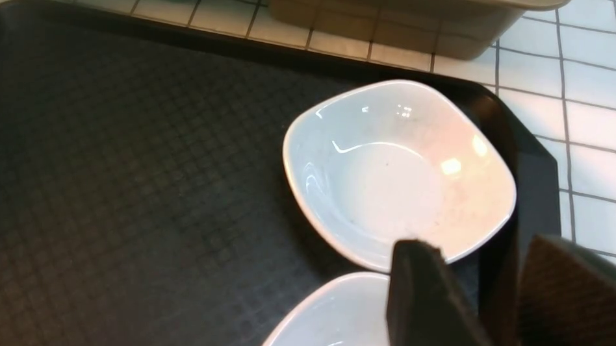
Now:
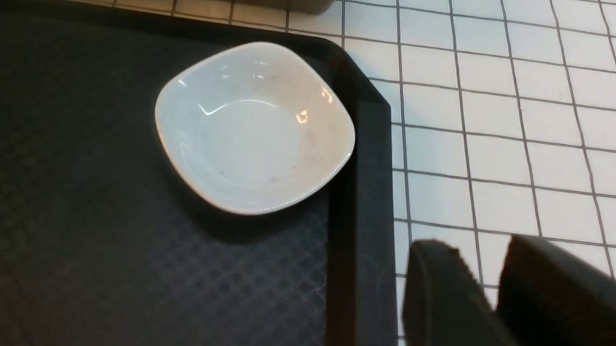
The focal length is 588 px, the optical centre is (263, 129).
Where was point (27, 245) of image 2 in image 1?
[136, 281]
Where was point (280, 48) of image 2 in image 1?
[426, 88]
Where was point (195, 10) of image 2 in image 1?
[330, 47]
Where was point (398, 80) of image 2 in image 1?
[564, 140]
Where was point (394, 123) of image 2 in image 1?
[561, 188]
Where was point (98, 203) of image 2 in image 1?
[214, 243]
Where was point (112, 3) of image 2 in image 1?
[245, 36]
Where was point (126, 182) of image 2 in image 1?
[246, 223]
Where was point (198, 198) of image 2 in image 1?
[326, 247]
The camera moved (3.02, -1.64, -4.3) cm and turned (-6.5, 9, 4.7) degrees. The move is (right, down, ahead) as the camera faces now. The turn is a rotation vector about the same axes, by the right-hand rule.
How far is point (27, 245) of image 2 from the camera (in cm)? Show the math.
Same point in image 1: (136, 281)
Lens distortion: small
Without the rotation = (136, 281) rotated by (6.5, -9, -4.7) degrees = (50, 231)
Shift in x = 50 - 27 = 23 px
Pixels from centre = 50 - 263 = -213 px
Depth = (focal length * move right - pixels from centre * move ahead) / shift = (588 * 3.02 - (-213) * (-4.3)) / 23 = (1775.76 - 915.9) / 23 = 859.86 / 23 = 37.4 cm
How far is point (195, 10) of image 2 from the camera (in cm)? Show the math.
Same point in image 1: (330, 47)
Lens distortion: small
Without the rotation = (330, 47) rotated by (6.5, -9, -4.7) degrees = (228, -23)
Shift in x = 228 - 195 = 33 px
Pixels from centre = 228 - 263 = -35 px
Depth = (focal length * move right - pixels from centre * move ahead) / shift = (588 * 3.02 - (-35) * (-4.3)) / 33 = (1775.76 - 150.5) / 33 = 1625.26 / 33 = 49.3 cm
